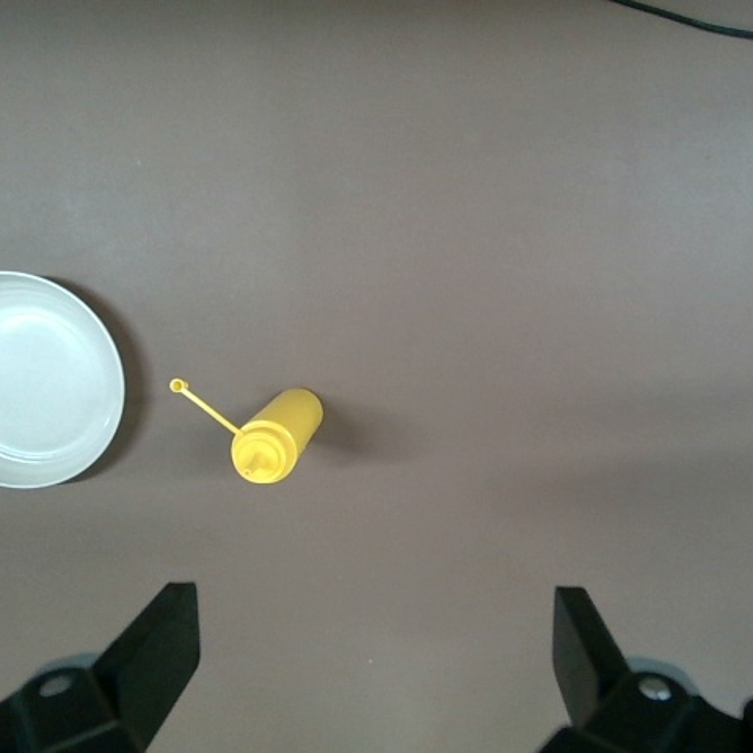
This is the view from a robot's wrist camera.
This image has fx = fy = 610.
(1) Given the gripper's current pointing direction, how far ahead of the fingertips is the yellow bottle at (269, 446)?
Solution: ~26.1 centimeters.
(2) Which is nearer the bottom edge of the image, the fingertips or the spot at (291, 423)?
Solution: The fingertips.
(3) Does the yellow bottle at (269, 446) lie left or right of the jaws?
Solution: Left.
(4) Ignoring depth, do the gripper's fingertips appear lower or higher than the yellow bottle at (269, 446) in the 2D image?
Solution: Lower.
